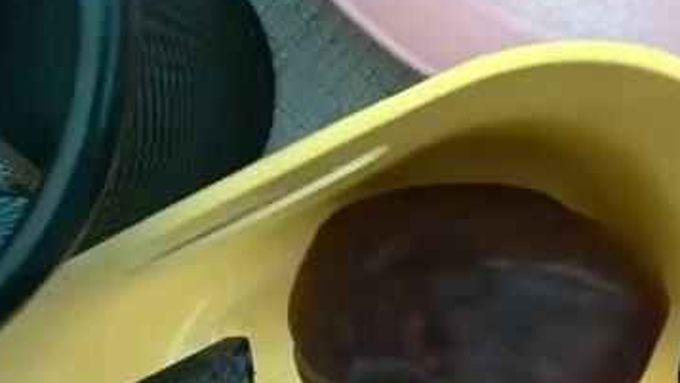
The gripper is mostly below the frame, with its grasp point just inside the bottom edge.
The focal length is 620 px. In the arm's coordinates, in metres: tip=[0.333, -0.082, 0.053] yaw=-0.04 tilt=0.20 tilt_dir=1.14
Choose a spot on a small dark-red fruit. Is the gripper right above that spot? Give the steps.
Small dark-red fruit: at (479, 338)
Going straight down, the gripper lands at: (469, 367)
Offset right in the picture ≈ 0.002 m
Offset up in the picture ≈ 0.006 m
Picture right, in the arm's axes = (cos(yaw), sin(yaw)) = (cos(-0.04), sin(-0.04)) = (0.999, -0.040)
Picture up, in the arm's axes = (-sin(yaw), cos(yaw)) = (0.040, 0.999)
Move = offset right * picture right + offset up * picture up = 0.002 * (0.999, -0.040) + 0.006 * (0.040, 0.999) = (0.002, 0.006) m
Goal = tip + move = (0.333, -0.082) + (0.002, 0.006) = (0.335, -0.076) m
Length of the move = sqrt(0.002^2 + 0.006^2) = 0.006 m
Lined up (within 0.02 m)? 0.006 < 0.02, so yes
